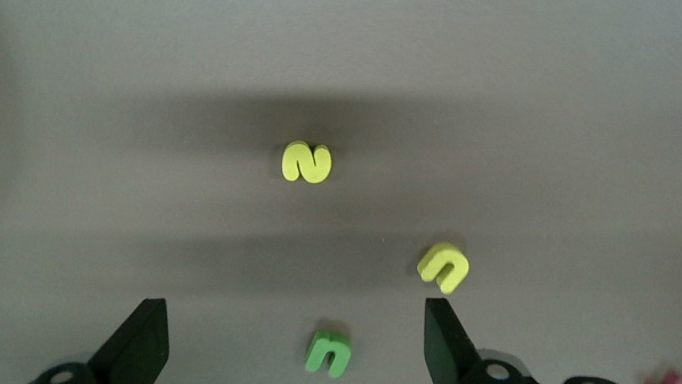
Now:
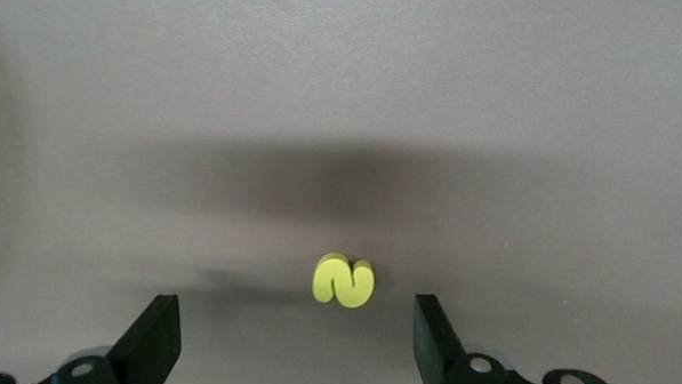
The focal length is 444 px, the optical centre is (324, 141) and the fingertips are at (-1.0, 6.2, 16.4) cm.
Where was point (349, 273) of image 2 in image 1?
[311, 155]
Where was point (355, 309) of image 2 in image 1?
[318, 184]
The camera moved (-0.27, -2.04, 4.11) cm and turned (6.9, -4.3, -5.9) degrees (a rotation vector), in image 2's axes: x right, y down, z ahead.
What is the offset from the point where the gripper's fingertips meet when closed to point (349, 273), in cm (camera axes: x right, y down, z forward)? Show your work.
Match in image 1: (311, 155)
Lens distortion: small
Corrected for the turn = (311, 155) rotated by (-6.9, 4.3, 5.9) degrees = (340, 209)
Shift in y = 209 - 273 = -64 px
Pixels from centre = 209 - 141 = 68 px
Depth = (focal length * move down - pixels from centre * move ahead) / shift = (444 * (-2.04) - 68 * 4.11) / (-64) = (-905.76 - 279.48) / (-64) = -1185.24 / (-64) = 18.5 cm
Right of the camera = (x - centre x) * depth / focal length = (349 - 324) * 18.5 / 444 = 1.0 cm
Down from the camera = (y - centre y) * depth / focal length = (273 - 141) * 18.5 / 444 = 5.5 cm
From the fingertips = (right, down, depth) - fingertips = (1.0, 5.5, 18.5) - (-1.0, 6.2, 16.4) = (2.0, -0.7, 2.1) cm
Would the fingertips close on that exact spot? no
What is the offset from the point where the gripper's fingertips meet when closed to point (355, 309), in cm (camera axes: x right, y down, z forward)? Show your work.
Match in image 1: (318, 184)
Lens distortion: small
Corrected for the turn = (318, 184) rotated by (-6.9, 4.3, 5.9) degrees = (344, 240)
Shift in y = 240 - 309 = -69 px
Pixels from centre = 240 - 141 = 99 px
Depth = (focal length * move down - pixels from centre * move ahead) / shift = (444 * (-2.04) - 99 * 4.11) / (-69) = (-905.76 - 406.89) / (-69) = -1312.65 / (-69) = 19.0 cm
Right of the camera = (x - centre x) * depth / focal length = (355 - 324) * 19.0 / 444 = 1.3 cm
Down from the camera = (y - centre y) * depth / focal length = (309 - 141) * 19.0 / 444 = 7.2 cm
From the fingertips = (right, down, depth) - fingertips = (1.3, 7.2, 19.0) - (-1.0, 6.2, 16.4) = (2.3, 1.0, 2.6) cm
Would the fingertips close on that exact spot? no
